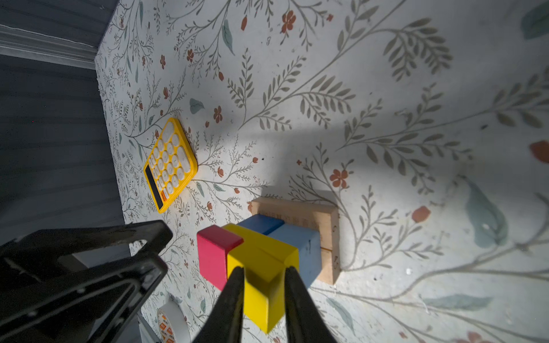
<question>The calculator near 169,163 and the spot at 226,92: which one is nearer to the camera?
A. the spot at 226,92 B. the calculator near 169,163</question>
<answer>A.</answer>
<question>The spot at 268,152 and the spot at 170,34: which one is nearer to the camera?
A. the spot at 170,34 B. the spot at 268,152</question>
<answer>B.</answer>
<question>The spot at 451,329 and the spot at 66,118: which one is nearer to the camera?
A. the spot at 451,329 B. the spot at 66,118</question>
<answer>A.</answer>
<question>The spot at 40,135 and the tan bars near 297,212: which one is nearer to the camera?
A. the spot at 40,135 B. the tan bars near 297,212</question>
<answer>B.</answer>
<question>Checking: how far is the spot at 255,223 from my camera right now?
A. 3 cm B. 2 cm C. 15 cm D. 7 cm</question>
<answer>C.</answer>
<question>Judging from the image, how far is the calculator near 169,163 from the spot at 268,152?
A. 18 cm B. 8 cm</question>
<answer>A.</answer>
